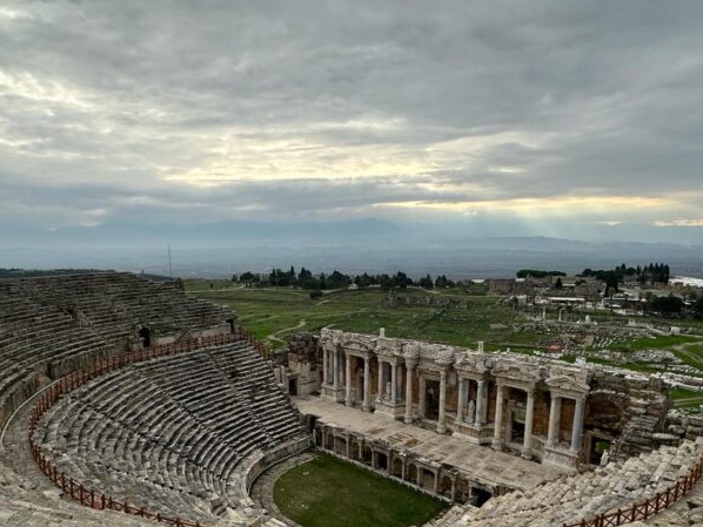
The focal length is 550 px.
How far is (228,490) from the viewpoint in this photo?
902 inches

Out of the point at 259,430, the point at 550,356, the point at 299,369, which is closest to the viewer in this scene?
the point at 259,430

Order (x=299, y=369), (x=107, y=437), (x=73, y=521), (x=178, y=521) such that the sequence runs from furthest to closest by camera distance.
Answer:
1. (x=299, y=369)
2. (x=107, y=437)
3. (x=178, y=521)
4. (x=73, y=521)

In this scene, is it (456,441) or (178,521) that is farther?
(456,441)

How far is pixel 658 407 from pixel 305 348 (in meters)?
21.7

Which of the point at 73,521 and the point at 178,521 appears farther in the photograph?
the point at 178,521

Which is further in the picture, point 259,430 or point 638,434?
point 259,430

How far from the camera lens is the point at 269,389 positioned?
33.1 meters

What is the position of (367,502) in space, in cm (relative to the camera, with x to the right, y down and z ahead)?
(69, 1126, 2460)

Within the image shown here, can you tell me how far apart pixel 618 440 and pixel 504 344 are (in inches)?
1649

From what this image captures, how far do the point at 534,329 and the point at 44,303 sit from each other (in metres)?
60.4

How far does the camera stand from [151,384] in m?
27.3

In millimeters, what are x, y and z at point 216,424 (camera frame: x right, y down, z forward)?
(-7033, 8449, 27322)

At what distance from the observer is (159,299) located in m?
38.2

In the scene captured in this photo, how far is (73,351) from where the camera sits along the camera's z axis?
27168 mm

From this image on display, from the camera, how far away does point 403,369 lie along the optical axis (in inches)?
1302

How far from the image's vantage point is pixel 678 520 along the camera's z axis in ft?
41.7

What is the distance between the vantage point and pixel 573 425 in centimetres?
2637

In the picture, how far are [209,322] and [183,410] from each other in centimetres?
1183

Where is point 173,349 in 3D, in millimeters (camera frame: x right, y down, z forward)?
(-10761, 5280, 31957)

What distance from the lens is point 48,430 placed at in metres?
19.2

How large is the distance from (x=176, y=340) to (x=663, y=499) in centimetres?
2792

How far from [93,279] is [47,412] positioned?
1833cm
